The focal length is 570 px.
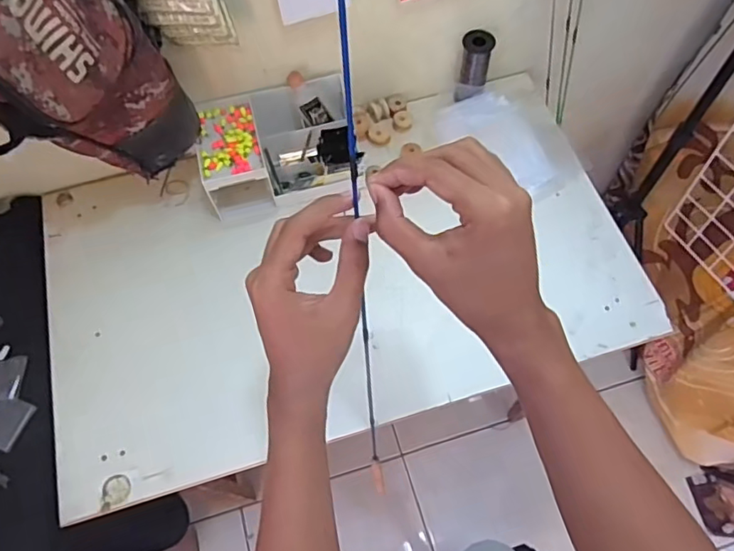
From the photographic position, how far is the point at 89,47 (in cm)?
57.2

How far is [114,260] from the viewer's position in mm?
826

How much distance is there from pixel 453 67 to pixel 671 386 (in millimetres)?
871

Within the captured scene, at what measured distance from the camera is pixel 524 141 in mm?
861

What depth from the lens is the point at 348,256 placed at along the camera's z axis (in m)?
0.364

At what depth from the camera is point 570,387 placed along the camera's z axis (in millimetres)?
338

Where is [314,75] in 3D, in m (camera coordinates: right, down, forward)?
(-0.076, -0.293, 0.829)

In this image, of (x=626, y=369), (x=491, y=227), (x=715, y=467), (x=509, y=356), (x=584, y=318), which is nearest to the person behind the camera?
(x=491, y=227)

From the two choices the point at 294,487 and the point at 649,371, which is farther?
the point at 649,371

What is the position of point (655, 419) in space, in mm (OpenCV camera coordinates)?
(699, 349, 1374)

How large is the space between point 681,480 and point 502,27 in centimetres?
111.6

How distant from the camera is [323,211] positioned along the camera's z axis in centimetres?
35.3

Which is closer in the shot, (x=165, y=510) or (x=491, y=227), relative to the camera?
(x=491, y=227)

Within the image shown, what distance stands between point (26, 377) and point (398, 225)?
0.641 m

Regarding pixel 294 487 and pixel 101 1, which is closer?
pixel 294 487

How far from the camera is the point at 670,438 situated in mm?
1343

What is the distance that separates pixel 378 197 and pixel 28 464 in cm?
61.5

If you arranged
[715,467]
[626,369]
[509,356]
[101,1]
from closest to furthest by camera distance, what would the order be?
[509,356]
[101,1]
[715,467]
[626,369]

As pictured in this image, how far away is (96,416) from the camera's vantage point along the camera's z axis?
730 millimetres

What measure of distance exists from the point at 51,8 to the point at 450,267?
46.1cm

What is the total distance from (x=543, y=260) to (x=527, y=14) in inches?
15.27

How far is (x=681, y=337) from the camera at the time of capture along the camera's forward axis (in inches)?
48.66

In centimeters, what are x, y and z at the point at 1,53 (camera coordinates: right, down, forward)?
(-32.5, -19.7, 50.4)
